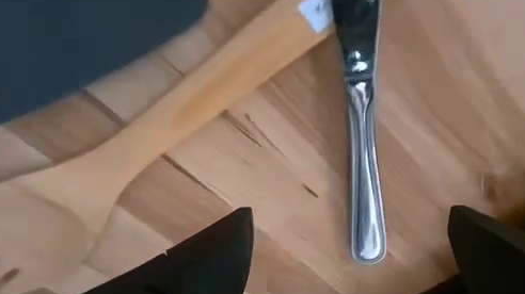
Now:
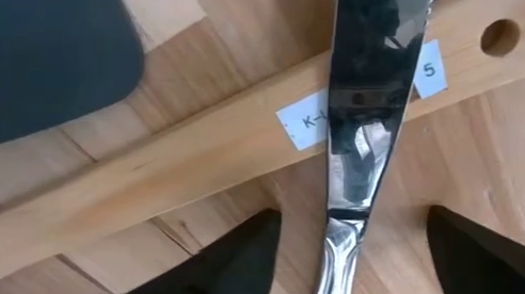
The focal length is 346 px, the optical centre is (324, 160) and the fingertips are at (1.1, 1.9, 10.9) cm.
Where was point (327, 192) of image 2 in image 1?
[342, 68]
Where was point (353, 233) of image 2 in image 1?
[366, 92]
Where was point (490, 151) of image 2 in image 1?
[454, 15]
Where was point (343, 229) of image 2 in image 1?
[358, 92]
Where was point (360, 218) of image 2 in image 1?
[367, 79]
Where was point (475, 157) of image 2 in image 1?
[444, 22]
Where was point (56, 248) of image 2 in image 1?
[164, 146]
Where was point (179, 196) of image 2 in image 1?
[242, 86]
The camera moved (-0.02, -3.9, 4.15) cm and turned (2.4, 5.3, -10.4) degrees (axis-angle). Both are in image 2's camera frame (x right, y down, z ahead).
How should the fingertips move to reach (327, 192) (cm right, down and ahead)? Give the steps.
Same point in image 1: (342, 68)
Lens distortion: small
With the camera's turn undone = (342, 68) rotated by (-2.4, -5.3, 10.4) degrees = (325, 85)
Shift in y = 85 - 192 = -107 px
Pixels from centre = 85 - 160 = -75 px
Depth = (focal length × move down - pixels from centre × move ahead) / shift = (346 × (-3.9) - (-75) × 4.15) / (-107) = (-1349.4 - (-311.25)) / (-107) = -1038.15 / (-107) = 9.7 cm
Right of the camera = (x - centre x) × depth / focal length = (327 - 324) × 9.7 / 346 = 0.1 cm
Down from the camera = (y - centre y) × depth / focal length = (192 - 160) × 9.7 / 346 = 0.9 cm
From the fingertips = (right, down, depth) - fingertips = (0.1, 0.9, 9.7) - (1.1, 1.9, 10.9) = (-1.0, -1.0, -1.2) cm
Would the fingertips close on that exact spot? maybe
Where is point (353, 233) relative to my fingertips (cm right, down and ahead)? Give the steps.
Same point in image 1: (366, 92)
Lens distortion: small
With the camera's turn undone = (366, 92) rotated by (-2.4, -5.3, 10.4) degrees = (344, 113)
Shift in y = 113 - 233 = -120 px
Pixels from centre = 113 - 160 = -47 px
Depth = (focal length × move down - pixels from centre × move ahead) / shift = (346 × (-3.9) - (-47) × 4.15) / (-120) = (-1349.4 - (-195.05)) / (-120) = -1154.35 / (-120) = 9.6 cm
Right of the camera = (x - centre x) × depth / focal length = (353 - 324) × 9.6 / 346 = 0.8 cm
Down from the camera = (y - centre y) × depth / focal length = (233 - 160) × 9.6 / 346 = 2.0 cm
From the fingertips = (right, down, depth) - fingertips = (0.8, 2.0, 9.6) - (1.1, 1.9, 10.9) = (-0.3, 0.1, -1.3) cm
Would the fingertips close on that exact spot? yes
